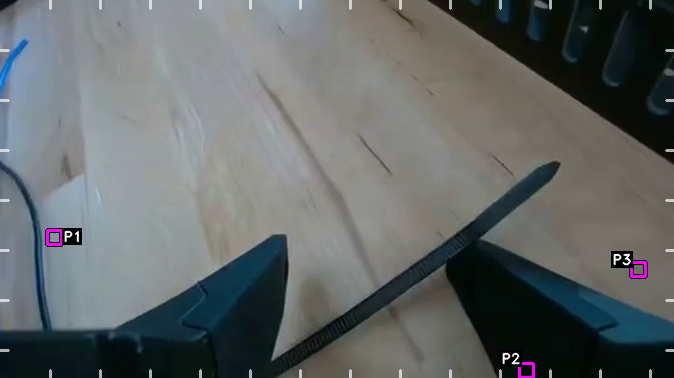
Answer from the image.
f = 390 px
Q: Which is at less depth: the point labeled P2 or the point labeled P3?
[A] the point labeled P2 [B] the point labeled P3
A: [A] the point labeled P2
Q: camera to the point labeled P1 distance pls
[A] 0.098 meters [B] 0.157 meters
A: [B] 0.157 meters
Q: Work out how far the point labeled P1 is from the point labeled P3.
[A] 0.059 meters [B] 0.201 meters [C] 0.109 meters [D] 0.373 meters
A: [B] 0.201 meters
